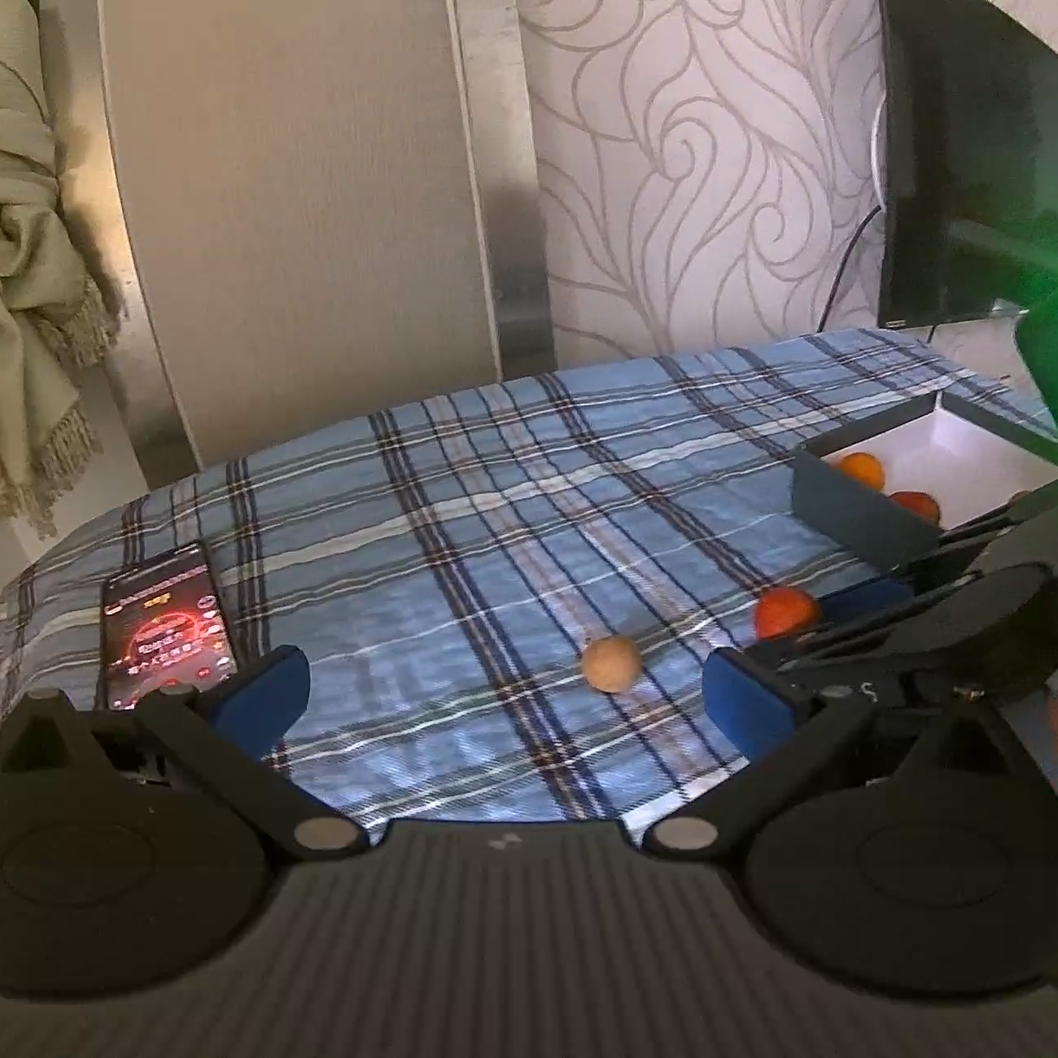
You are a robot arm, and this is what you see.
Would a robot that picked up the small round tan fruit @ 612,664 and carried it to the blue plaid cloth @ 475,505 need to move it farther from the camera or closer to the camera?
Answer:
farther
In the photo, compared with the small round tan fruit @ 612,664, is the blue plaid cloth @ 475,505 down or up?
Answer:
up
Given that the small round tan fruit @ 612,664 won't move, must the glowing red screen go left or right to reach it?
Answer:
right
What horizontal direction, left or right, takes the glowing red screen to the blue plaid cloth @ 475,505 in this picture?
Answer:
right
